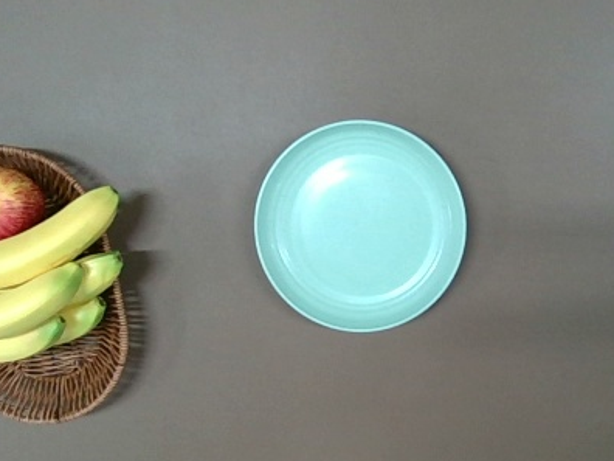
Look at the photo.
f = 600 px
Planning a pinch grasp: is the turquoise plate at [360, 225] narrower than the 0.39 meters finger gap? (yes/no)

Yes.

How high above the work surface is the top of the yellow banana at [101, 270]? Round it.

0.06 meters.

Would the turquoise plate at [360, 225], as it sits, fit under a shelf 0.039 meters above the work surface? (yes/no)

Yes.

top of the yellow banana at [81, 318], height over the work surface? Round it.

0.06 meters.

